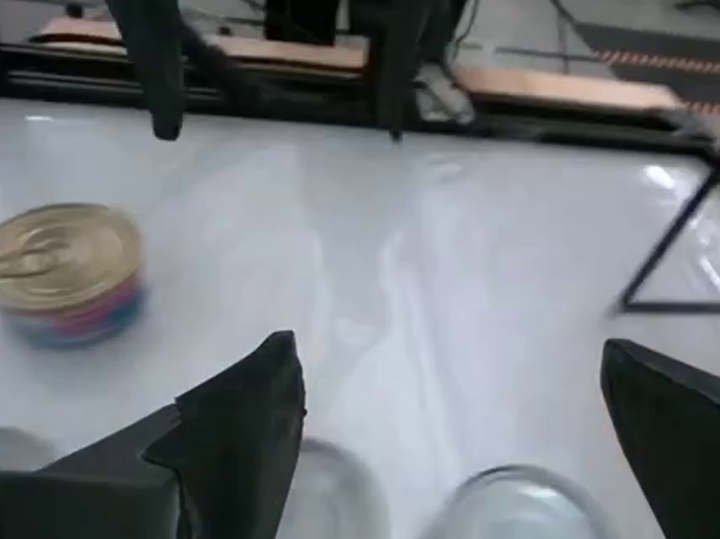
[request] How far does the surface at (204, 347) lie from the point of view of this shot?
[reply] 35.2 centimetres.
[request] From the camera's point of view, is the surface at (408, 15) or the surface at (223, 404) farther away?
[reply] The surface at (408, 15).
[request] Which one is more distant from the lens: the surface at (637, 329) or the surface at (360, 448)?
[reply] The surface at (637, 329).
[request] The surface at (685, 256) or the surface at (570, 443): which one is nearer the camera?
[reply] The surface at (570, 443).
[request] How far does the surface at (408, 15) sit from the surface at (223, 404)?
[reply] 16.5 centimetres.
